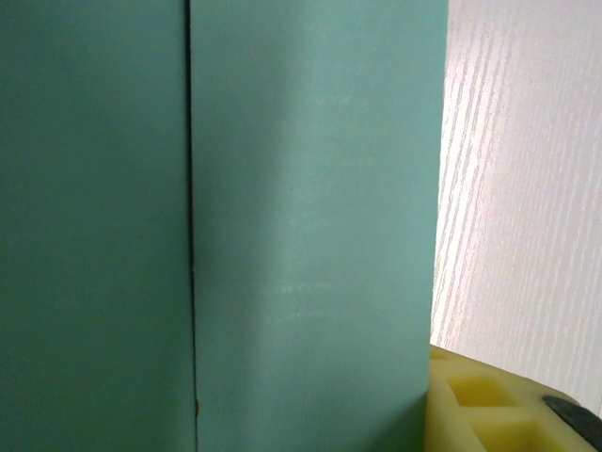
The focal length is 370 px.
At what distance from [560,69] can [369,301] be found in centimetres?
17.2

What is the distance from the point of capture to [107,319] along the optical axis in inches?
2.44

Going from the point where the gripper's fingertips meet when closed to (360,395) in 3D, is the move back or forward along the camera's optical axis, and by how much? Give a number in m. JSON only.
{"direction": "back", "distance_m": 0.028}

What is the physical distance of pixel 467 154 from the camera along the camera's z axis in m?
0.167

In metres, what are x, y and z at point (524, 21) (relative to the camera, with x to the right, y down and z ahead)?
(0.103, -0.093, 0.165)

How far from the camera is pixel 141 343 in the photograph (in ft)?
0.210

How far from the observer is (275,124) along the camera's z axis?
0.062 metres

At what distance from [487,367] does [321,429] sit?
35mm

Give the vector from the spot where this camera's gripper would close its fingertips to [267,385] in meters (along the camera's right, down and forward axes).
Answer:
(-0.007, -0.007, -0.029)

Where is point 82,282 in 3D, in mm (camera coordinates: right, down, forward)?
(-35, 9, 60)

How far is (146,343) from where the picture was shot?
0.064 meters

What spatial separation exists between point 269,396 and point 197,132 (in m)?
0.048

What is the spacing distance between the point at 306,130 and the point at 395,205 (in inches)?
0.80

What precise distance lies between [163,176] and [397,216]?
4.1cm

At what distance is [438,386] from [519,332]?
13.5 cm

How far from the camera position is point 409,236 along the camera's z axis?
0.066m

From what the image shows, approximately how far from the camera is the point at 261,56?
0.061 m

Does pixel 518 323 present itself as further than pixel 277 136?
Yes

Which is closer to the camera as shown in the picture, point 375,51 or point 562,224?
point 375,51

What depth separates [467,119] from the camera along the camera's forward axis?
0.545ft

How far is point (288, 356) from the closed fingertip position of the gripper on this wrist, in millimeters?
32

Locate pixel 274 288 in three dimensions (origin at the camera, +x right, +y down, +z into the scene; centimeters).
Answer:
(-0.4, 1.1, 6.4)

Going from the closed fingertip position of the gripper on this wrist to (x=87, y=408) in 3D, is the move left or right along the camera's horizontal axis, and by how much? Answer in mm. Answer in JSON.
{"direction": "left", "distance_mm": 37}

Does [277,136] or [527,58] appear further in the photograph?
[527,58]

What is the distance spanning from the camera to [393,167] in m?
0.064
